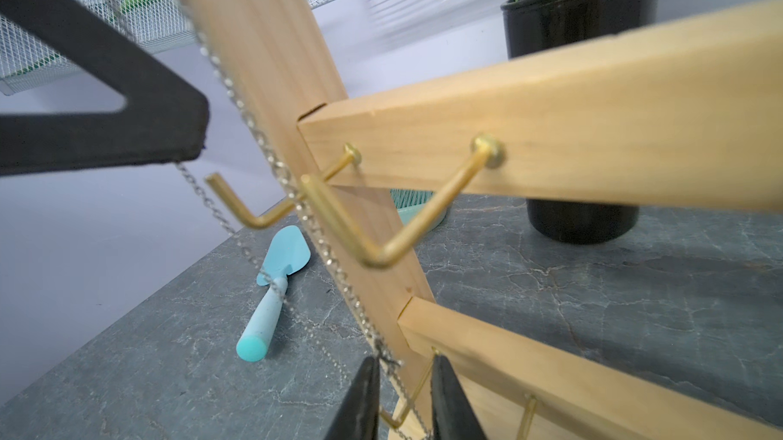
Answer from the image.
- How big is the gap between the gripper tips and the black plant pot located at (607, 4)?
[a] 0.11 meters [b] 0.21 meters
- b
